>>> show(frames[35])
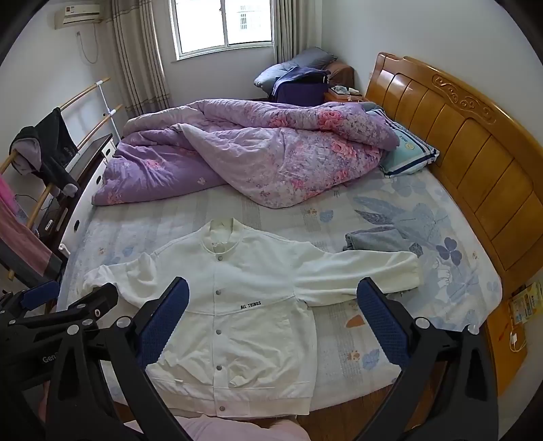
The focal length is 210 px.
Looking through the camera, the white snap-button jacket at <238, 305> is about 59.8 centimetres away.
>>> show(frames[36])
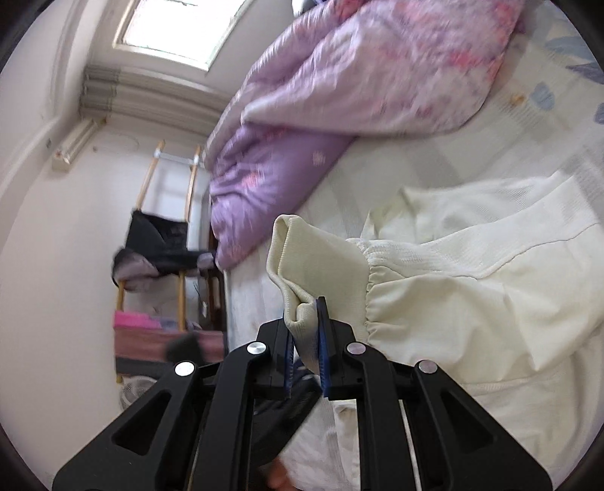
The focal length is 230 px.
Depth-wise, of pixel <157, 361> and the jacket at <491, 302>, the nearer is the jacket at <491, 302>.
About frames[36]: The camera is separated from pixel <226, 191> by 102.3 centimetres.
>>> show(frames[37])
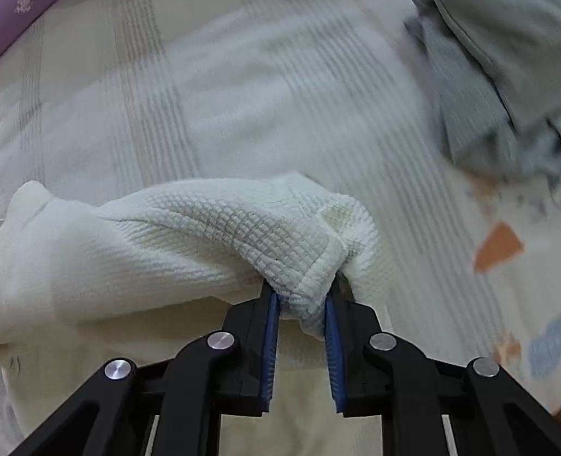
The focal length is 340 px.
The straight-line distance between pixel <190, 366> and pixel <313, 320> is 4.3 centimetres.
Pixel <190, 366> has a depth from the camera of 6.8 centimetres.
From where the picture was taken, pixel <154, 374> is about 7.4 centimetres away.
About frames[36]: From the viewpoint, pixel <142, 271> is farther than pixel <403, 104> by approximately 95.2 centimetres.
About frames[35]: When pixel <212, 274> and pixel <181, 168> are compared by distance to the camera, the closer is pixel <212, 274>.
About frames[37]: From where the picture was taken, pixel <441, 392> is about 6.3 centimetres away.
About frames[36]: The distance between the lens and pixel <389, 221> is 44.3 centimetres.
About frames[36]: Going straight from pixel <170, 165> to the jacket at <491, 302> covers 284.2 centimetres.
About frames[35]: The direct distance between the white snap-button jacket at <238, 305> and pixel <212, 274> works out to 13.8 centimetres.
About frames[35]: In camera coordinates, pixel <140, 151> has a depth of 102.3 centimetres.
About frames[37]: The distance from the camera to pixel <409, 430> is 5.1 centimetres.
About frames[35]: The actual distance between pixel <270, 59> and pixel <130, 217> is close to 291.0 centimetres.
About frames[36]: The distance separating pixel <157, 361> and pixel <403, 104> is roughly 171.4 centimetres.
